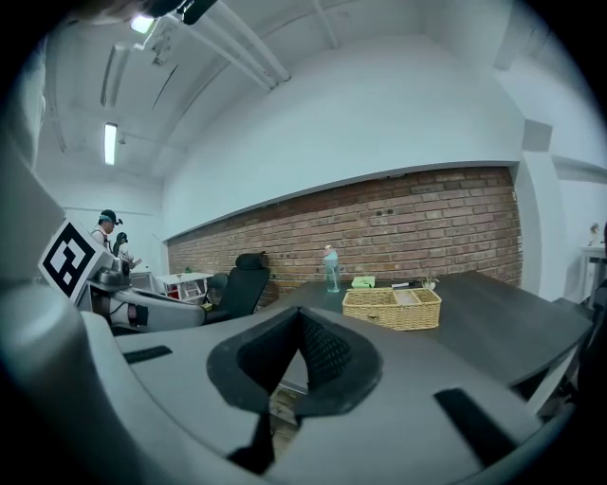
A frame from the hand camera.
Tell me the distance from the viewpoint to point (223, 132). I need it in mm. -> 1505 mm
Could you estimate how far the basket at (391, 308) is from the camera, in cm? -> 35.8 cm
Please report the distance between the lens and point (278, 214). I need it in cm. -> 124.0 cm
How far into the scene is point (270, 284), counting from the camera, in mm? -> 1278 mm
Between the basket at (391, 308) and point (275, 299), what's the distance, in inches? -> 43.1 in
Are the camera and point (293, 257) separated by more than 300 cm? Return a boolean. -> False
